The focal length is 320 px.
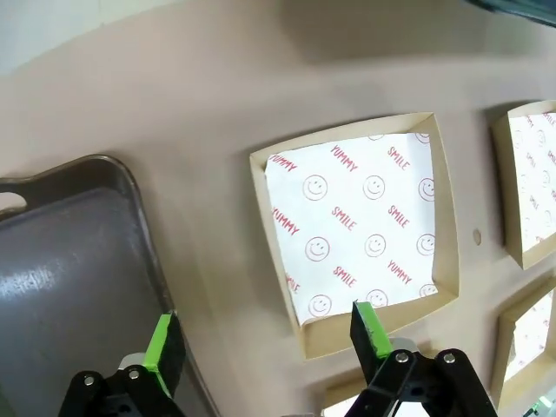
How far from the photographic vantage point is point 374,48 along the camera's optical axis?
8.53 inches

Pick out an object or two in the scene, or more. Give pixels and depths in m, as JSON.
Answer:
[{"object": "brown tray", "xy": [69, 279], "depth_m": 0.203}]

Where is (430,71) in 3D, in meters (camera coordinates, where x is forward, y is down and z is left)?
(0.225, -0.121, -0.134)

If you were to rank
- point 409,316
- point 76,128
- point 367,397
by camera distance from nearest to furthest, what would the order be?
point 367,397 < point 76,128 < point 409,316

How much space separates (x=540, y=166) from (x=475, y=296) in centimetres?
15.9

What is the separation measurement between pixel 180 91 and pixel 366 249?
7.07 inches

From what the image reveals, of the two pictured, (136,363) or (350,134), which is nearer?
(136,363)

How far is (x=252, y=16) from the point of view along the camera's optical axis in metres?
0.20

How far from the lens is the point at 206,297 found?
8.78 inches

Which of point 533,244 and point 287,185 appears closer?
point 287,185

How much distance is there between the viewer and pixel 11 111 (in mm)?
183

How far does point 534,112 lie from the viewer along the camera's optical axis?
23.6cm

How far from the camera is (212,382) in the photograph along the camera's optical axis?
233 mm

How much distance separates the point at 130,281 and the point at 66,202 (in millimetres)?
76

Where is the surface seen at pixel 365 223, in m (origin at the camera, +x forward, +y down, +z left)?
(0.230, 0.007, -0.070)

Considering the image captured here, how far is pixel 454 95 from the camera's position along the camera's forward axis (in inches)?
9.05

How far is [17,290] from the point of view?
198mm

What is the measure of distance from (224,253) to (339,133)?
0.12m
